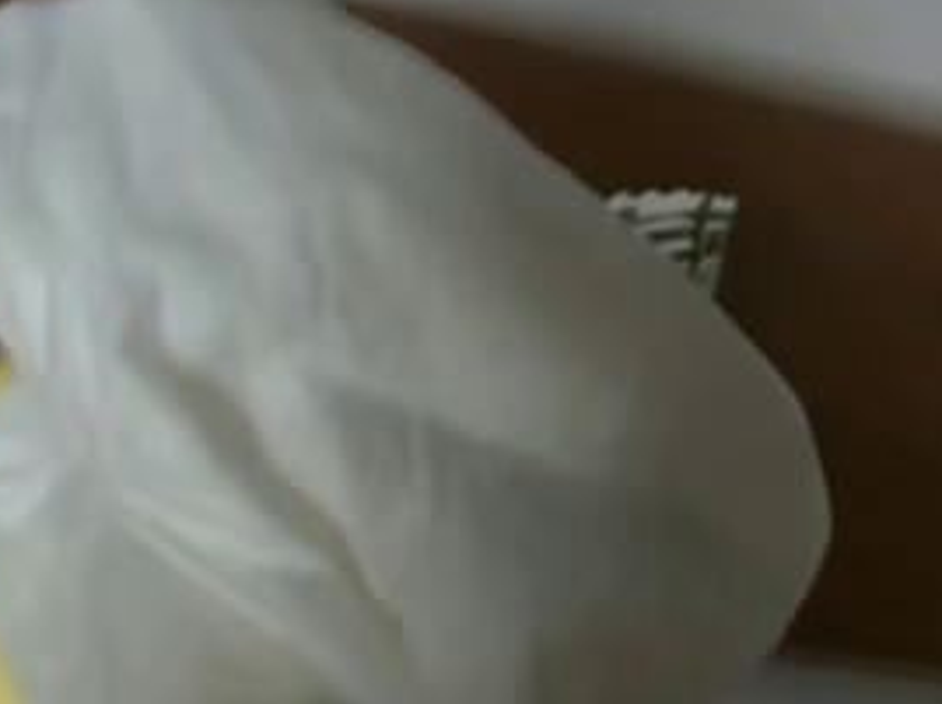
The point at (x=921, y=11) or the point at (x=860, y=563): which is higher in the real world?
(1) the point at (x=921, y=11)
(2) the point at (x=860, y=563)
(1) the point at (x=921, y=11)
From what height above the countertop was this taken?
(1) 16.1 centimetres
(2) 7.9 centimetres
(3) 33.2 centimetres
(3) 33.2 centimetres
